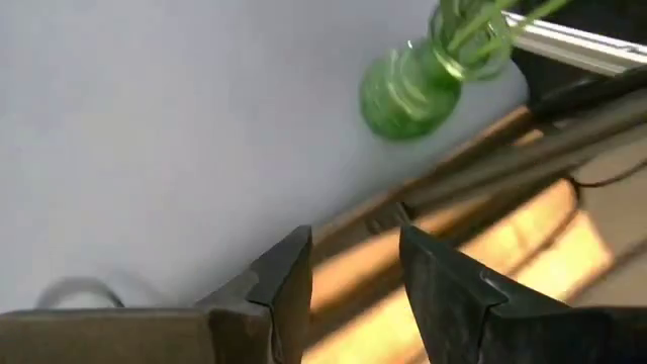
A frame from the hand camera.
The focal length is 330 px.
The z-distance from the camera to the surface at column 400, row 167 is thirty centimetres.
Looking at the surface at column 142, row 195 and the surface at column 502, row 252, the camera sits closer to the surface at column 142, row 195.
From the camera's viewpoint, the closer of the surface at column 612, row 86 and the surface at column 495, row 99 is the surface at column 612, row 86.
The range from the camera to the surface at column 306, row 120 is twenty-nine centimetres.
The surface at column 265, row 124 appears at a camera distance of twenty-eight centimetres.
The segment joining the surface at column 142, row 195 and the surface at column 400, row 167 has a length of twenty-two centimetres.
